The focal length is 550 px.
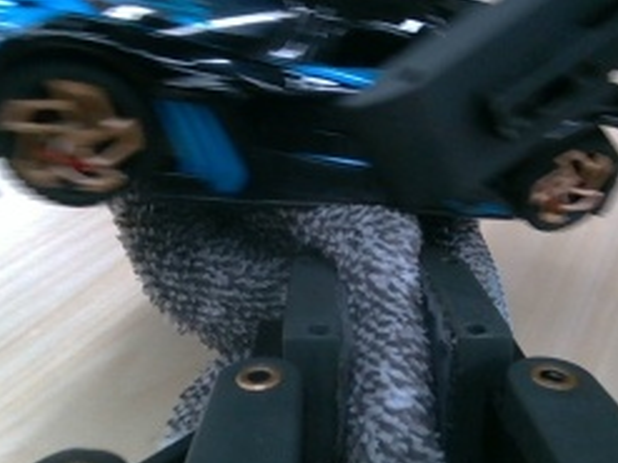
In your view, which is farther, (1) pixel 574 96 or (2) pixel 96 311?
(2) pixel 96 311

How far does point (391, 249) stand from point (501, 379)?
27 mm

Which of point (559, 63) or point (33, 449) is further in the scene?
point (33, 449)

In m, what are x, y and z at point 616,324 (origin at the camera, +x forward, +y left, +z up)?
(0.213, -0.124, -0.037)

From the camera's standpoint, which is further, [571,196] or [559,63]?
[571,196]

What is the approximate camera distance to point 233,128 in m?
0.082

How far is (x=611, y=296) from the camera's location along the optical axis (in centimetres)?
22.2

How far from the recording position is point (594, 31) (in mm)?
78

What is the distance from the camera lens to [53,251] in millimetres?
199

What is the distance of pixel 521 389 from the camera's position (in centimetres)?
6.6

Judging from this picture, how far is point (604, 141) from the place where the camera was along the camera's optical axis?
0.329 feet

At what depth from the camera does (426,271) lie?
89mm

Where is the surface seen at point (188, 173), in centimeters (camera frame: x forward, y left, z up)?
(8.3, 1.8, 0.9)

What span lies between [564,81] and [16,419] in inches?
6.40

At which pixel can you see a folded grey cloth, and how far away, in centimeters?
(381, 371), 7.8 centimeters

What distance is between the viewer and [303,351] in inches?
2.83

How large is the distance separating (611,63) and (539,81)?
12 millimetres

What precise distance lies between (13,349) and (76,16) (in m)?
0.134
